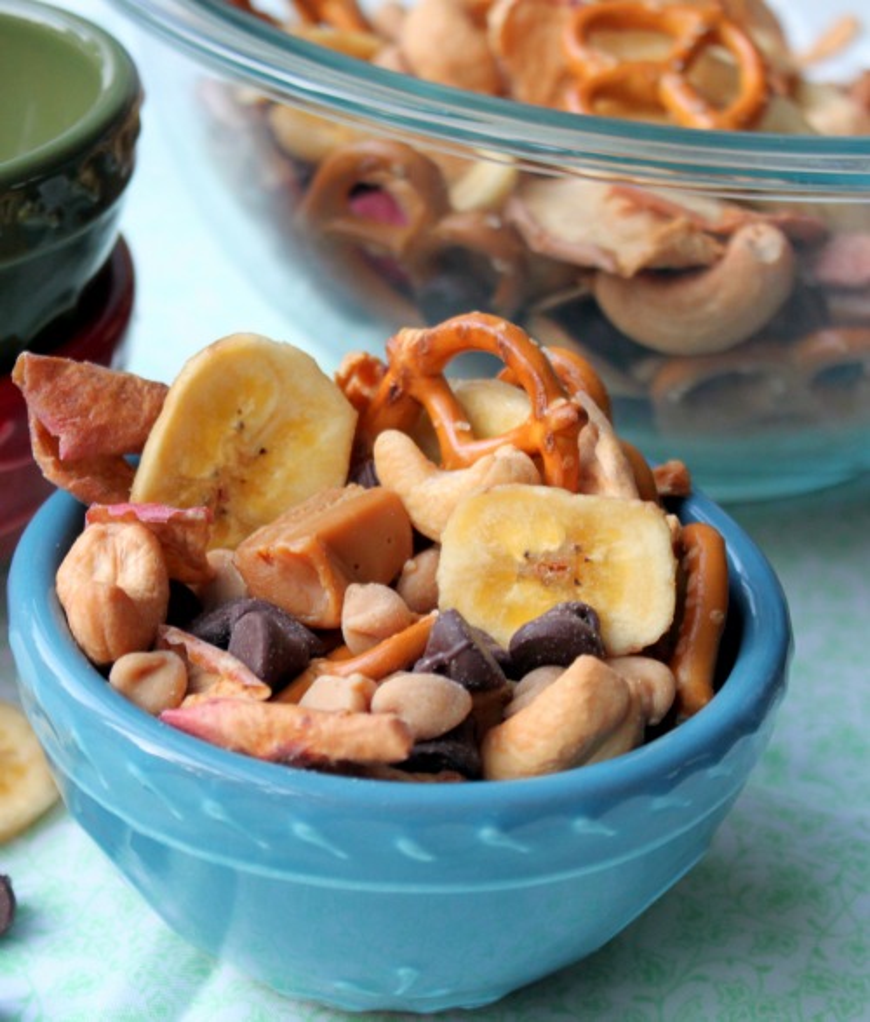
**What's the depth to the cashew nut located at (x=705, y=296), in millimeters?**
approx. 403 millimeters

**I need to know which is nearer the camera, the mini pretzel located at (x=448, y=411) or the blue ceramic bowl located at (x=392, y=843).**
the blue ceramic bowl

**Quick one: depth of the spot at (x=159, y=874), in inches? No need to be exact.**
approx. 12 inches

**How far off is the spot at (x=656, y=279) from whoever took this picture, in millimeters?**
approx. 406 millimeters

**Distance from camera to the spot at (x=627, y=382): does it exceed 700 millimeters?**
no

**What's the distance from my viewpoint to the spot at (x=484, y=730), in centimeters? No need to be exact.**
approx. 31 centimeters

